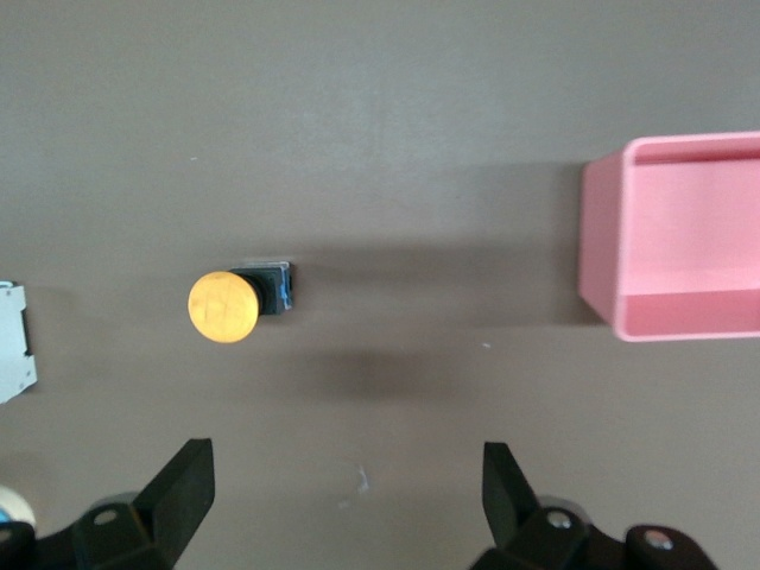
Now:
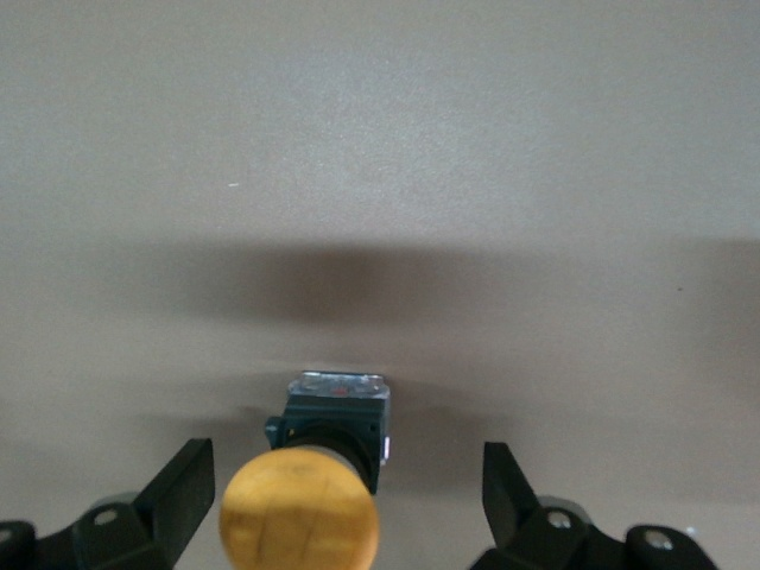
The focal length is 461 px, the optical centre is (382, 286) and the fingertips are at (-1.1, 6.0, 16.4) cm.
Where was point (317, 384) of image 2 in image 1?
[250, 266]
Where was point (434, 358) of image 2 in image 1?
[316, 249]
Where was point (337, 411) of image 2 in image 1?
[254, 271]
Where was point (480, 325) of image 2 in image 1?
[340, 229]
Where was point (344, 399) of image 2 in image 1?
[260, 268]
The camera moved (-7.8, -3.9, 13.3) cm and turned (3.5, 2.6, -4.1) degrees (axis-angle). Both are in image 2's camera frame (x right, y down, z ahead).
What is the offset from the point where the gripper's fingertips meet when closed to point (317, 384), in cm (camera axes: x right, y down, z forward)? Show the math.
Match in image 1: (250, 266)
Lens distortion: small
Corrected for the turn = (250, 266) rotated by (-3.5, -2.6, 4.1) degrees = (228, 284)
Disparity in y = 284 - 384 = -100 px
Pixels from centre = 284 - 286 = -2 px
Depth = (focal length · move down - pixels from centre · move ahead) / disparity = (461 · (-3.9) - (-2) · 13.3) / (-100) = (-1797.9 - (-26.6)) / (-100) = -1771.3 / (-100) = 17.7 cm
Right of the camera = (x - centre x) · depth / focal length = (317 - 382) · 17.7 / 461 = -2.5 cm
Down from the camera = (y - centre y) · depth / focal length = (384 - 286) · 17.7 / 461 = 3.8 cm
From the fingertips = (right, down, depth) - fingertips = (-2.5, 3.8, 17.7) - (-1.1, 6.0, 16.4) = (-1.4, -2.2, 1.3) cm
Between the fingers? no
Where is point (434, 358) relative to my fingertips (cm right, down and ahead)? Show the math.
Match in image 1: (316, 249)
Lens distortion: small
Corrected for the turn = (316, 249) rotated by (-3.5, -2.6, 4.1) degrees = (297, 272)
Disparity in x = 297 - 434 = -137 px
Pixels from centre = 297 - 382 = -85 px
Depth = (focal length · move right - pixels from centre · move ahead) / disparity = (461 · (-7.8) - (-85) · 13.3) / (-137) = (-3595.8 - (-1130.5)) / (-137) = -2465.3 / (-137) = 18.0 cm
Right of the camera = (x - centre x) · depth / focal length = (434 - 382) · 18.0 / 461 = 2.0 cm
Down from the camera = (y - centre y) · depth / focal length = (358 - 286) · 18.0 / 461 = 2.8 cm
From the fingertips = (right, down, depth) - fingertips = (2.0, 2.8, 18.0) - (-1.1, 6.0, 16.4) = (3.1, -3.2, 1.6) cm
Between the fingers? no
